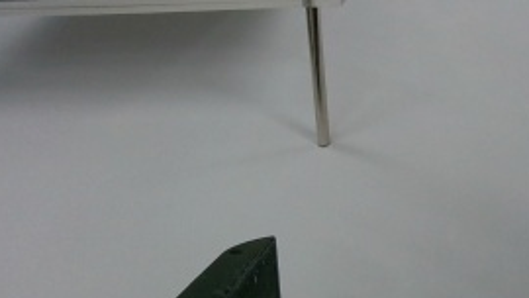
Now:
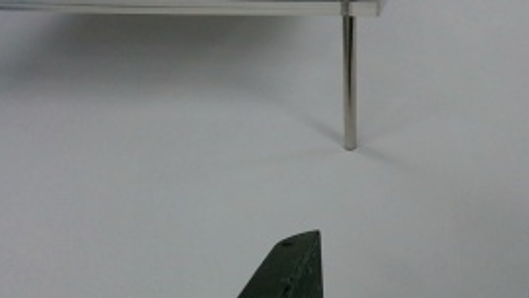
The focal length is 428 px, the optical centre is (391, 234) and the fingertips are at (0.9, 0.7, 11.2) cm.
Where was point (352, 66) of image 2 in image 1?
[320, 61]
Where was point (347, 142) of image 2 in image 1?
[320, 139]
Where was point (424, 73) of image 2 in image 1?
[397, 67]
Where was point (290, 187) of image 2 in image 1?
[262, 187]
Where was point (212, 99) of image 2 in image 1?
[182, 100]
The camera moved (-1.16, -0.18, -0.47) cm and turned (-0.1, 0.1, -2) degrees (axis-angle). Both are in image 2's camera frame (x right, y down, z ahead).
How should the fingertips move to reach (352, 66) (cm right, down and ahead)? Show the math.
In image 1: (320, 61)
Lens distortion: small
Corrected for the turn = (320, 61) rotated by (0.1, -0.1, 2) degrees = (325, 58)
Parallax in x = 325 − 352 = -27 px
Pixels from centre = 325 − 391 = -66 px
Depth = (focal length × move right − pixels from centre × move ahead) ÷ parallax = (428 × (-1.16) − (-66) × (-0.47)) ÷ (-27) = (-496.48 − 31.02) ÷ (-27) = -527.5 ÷ (-27) = 19.5 cm
Right of the camera = (x − centre x) × depth ÷ focal length = (352 − 391) × 19.5 ÷ 428 = -1.8 cm
Down from the camera = (y − centre y) × depth ÷ focal length = (66 − 234) × 19.5 ÷ 428 = -7.7 cm
From the fingertips = (right, down, depth) − fingertips = (-1.8, -7.7, 19.5) − (0.9, 0.7, 11.2) = (-2.7, -8.4, 8.3) cm
Between the fingers? no
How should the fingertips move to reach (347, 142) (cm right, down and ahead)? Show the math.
In image 1: (320, 139)
Lens distortion: small
Corrected for the turn = (320, 139) rotated by (0.1, -0.1, 2) degrees = (323, 136)
Parallax in x = 323 − 347 = -24 px
Pixels from centre = 323 − 391 = -68 px
Depth = (focal length × move right − pixels from centre × move ahead) ÷ parallax = (428 × (-1.16) − (-68) × (-0.47)) ÷ (-24) = (-496.48 − 31.96) ÷ (-24) = -528.44 ÷ (-24) = 22.0 cm
Right of the camera = (x − centre x) × depth ÷ focal length = (347 − 391) × 22.0 ÷ 428 = -2.3 cm
Down from the camera = (y − centre y) × depth ÷ focal length = (142 − 234) × 22.0 ÷ 428 = -4.7 cm
From the fingertips = (right, down, depth) − fingertips = (-2.3, -4.7, 22.0) − (0.9, 0.7, 11.2) = (-3.2, -5.4, 10.8) cm
Between the fingers? no
